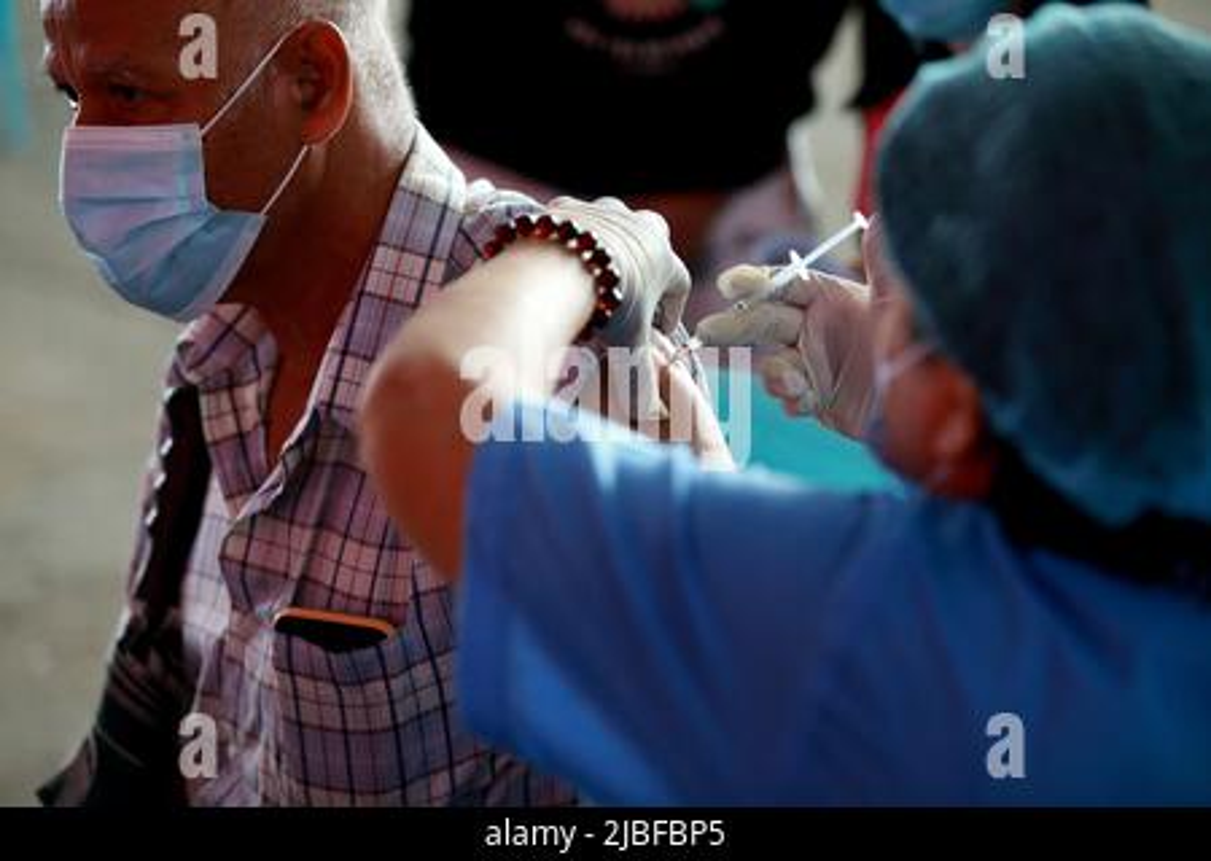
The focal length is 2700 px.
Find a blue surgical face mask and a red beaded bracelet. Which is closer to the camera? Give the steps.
Blue surgical face mask: at (157, 211), depth ≈ 168.6 cm
Red beaded bracelet: at (574, 246), depth ≈ 138.4 cm
Compare the depths: 138.4 < 168.6
Answer: red beaded bracelet
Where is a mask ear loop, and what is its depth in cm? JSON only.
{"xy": [246, 84], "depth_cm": 166.7}
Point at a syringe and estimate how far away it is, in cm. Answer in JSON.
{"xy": [787, 275], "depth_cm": 162.3}
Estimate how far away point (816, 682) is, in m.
1.197
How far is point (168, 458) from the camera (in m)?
1.808
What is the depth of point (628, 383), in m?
1.537
